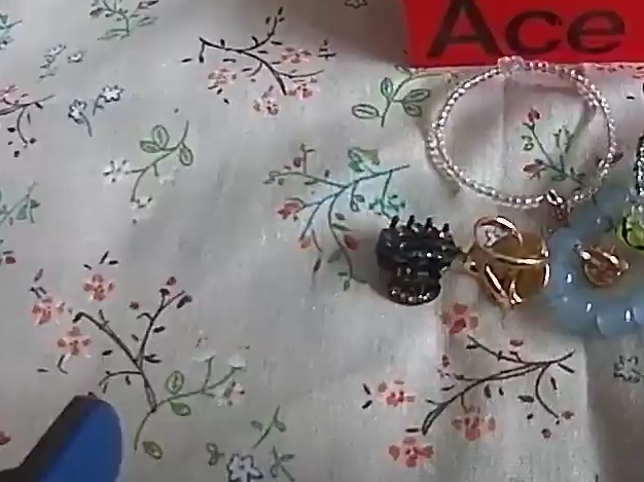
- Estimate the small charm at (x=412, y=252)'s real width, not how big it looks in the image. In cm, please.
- 2.2 cm
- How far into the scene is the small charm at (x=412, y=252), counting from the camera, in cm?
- 17.9 cm
